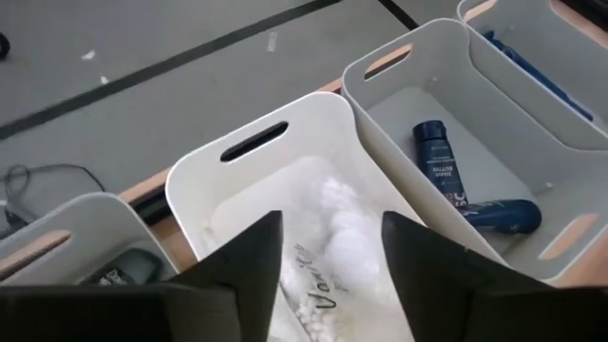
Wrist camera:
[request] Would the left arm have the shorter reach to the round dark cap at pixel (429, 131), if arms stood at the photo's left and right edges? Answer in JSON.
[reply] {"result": "no"}
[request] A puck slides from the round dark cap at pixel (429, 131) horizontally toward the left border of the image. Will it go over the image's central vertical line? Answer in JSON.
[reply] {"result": "yes"}
